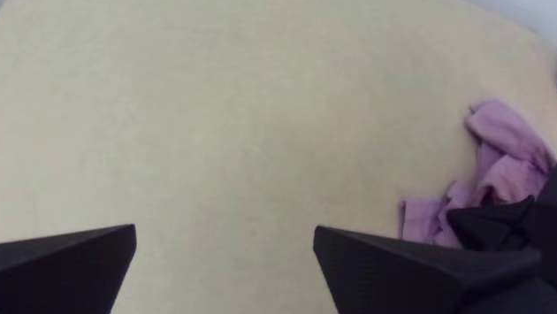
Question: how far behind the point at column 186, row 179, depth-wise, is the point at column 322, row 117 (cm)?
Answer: 3.6 centimetres.

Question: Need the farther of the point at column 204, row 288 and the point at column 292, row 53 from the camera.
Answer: The point at column 292, row 53.

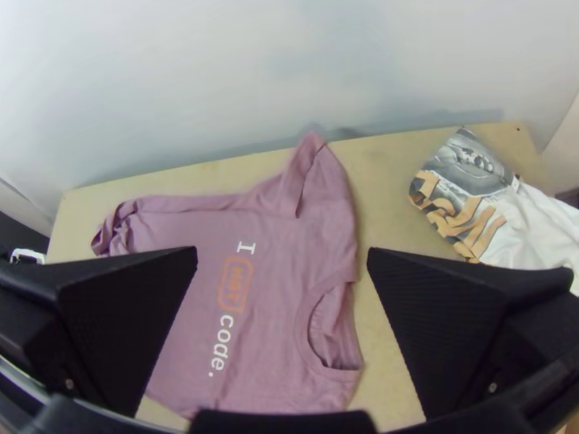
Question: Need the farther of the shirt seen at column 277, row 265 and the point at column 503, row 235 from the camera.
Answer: The shirt seen at column 277, row 265.

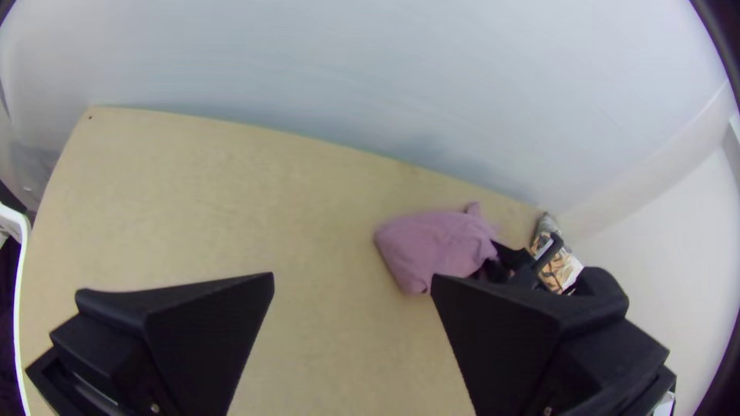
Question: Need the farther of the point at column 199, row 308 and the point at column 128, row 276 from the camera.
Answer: The point at column 128, row 276.

